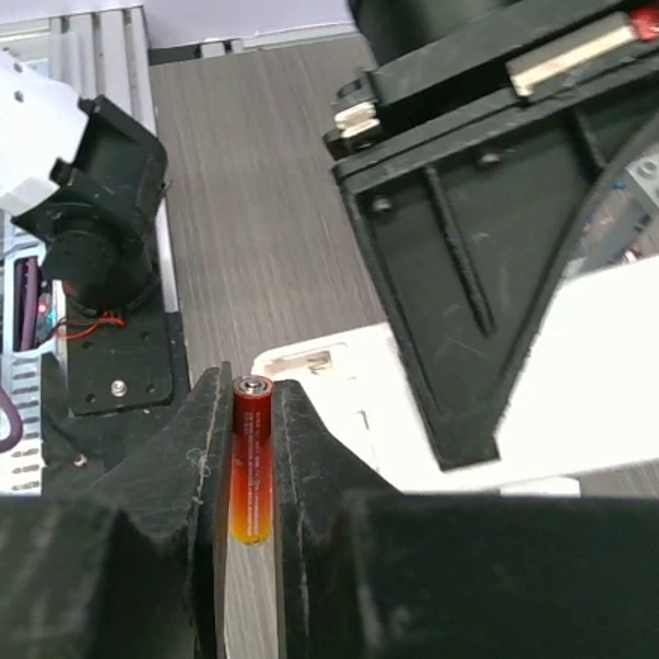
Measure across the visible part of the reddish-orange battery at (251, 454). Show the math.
Real size ≈ 3.4 cm
Edges: (250, 543), (252, 376)
Size in the image = √((252 − 250)² + (543 − 376)²) = 167 px
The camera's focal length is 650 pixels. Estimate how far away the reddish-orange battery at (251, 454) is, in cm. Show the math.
Distance = focal length × real size ÷ size in the image = 650 × 3.4 ÷ 167 = 13.2 cm
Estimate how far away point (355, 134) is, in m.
0.160
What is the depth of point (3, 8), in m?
0.614
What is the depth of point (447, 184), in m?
0.176
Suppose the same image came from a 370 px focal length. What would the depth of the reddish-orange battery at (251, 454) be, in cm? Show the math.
Distance = focal length × real size ÷ size in the image = 370 × 3.4 ÷ 167 = 7.5 cm
